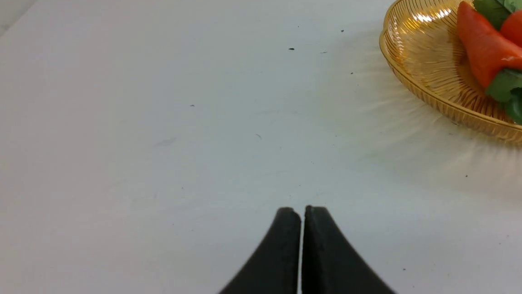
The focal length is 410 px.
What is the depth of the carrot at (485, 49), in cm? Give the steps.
Actual size ≈ 3.6 cm
Edge pixels: (471, 67), (499, 32)
Size in pixels = √((499 - 471)² + (67 - 32)²) = 45 px
Distance = focal length · actual size / size in pixels = 410 · 3.6 / 45 = 32.8 cm
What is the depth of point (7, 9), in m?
0.569
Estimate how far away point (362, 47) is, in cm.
42.2
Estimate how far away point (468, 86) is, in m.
0.351
